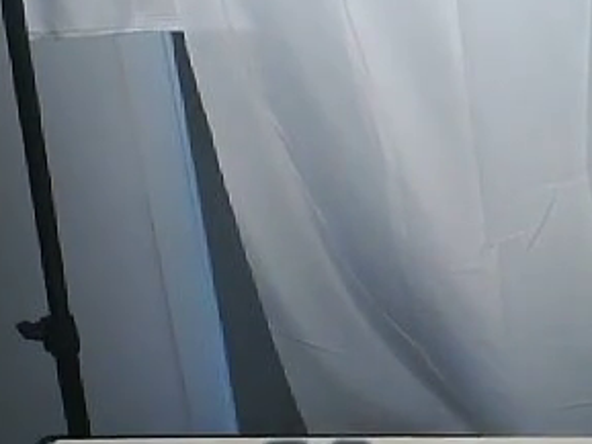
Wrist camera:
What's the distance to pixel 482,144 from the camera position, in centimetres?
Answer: From the viewpoint of this photo, pixel 482,144 is 89.2 cm away.
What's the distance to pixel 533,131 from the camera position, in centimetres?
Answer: From the viewpoint of this photo, pixel 533,131 is 87.1 cm away.
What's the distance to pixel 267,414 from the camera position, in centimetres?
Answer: From the viewpoint of this photo, pixel 267,414 is 121.5 cm away.
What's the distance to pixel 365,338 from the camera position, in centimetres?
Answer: From the viewpoint of this photo, pixel 365,338 is 109.9 cm away.
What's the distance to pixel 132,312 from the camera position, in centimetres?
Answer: From the viewpoint of this photo, pixel 132,312 is 126.1 cm away.
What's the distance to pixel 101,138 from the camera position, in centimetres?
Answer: From the viewpoint of this photo, pixel 101,138 is 116.5 cm away.
